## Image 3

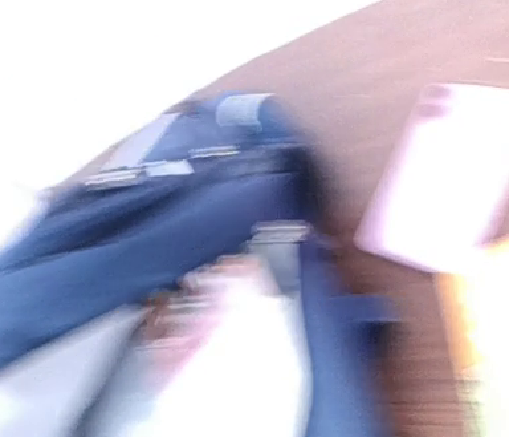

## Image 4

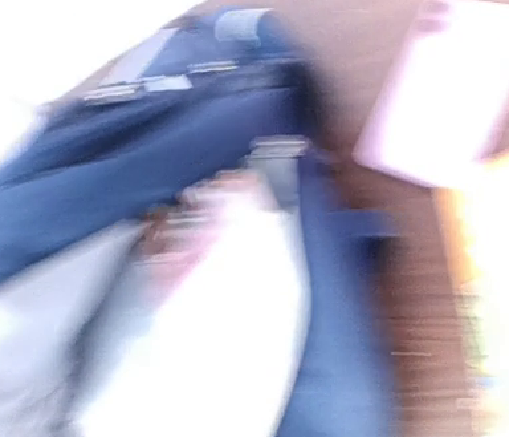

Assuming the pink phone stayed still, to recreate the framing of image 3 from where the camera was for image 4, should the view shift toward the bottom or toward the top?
toward the top
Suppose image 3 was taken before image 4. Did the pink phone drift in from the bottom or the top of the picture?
the bottom
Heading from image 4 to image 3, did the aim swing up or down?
up
